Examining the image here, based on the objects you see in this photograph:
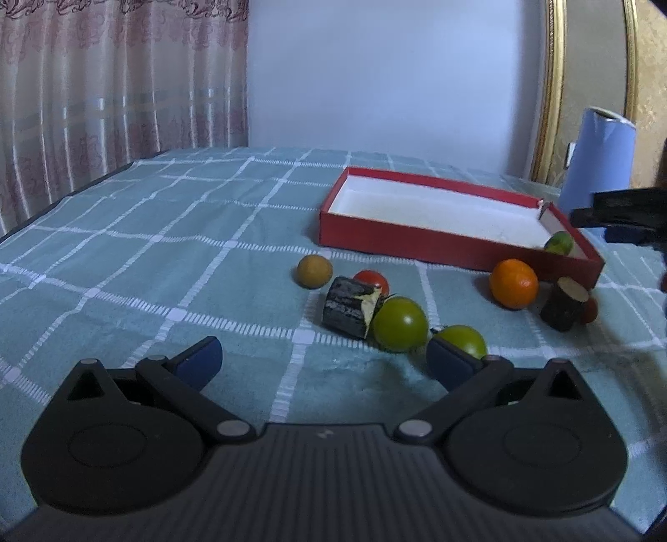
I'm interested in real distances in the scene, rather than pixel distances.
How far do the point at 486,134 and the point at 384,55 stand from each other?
0.484m

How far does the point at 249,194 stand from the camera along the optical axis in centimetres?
40.6

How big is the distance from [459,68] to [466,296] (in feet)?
3.458

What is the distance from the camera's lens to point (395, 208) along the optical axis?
1.260ft

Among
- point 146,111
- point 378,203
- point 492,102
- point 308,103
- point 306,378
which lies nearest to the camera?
point 306,378

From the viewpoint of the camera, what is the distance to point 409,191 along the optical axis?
42.0cm

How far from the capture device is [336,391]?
0.512 ft

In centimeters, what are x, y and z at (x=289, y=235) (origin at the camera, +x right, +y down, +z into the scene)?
(-3.5, -2.9, 30.8)

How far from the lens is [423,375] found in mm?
166

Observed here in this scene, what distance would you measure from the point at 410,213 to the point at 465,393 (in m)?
0.321

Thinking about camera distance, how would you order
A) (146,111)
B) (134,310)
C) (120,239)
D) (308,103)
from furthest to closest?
(308,103)
(146,111)
(120,239)
(134,310)

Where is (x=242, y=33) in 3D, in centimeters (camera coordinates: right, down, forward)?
(-36.9, -102.7, 107.0)

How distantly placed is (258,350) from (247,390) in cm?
3.0

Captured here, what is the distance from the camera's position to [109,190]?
42.4cm

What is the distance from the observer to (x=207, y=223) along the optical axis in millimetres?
325

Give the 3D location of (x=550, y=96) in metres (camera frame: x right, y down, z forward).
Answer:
(0.747, -0.558, 0.715)

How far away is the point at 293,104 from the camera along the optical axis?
1189 mm

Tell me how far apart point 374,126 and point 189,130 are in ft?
2.422

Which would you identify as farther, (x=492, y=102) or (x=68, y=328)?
(x=492, y=102)

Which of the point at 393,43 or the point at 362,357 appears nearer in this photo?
the point at 362,357

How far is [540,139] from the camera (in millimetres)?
811

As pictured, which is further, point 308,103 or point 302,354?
point 308,103

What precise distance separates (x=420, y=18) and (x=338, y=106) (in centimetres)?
49.7
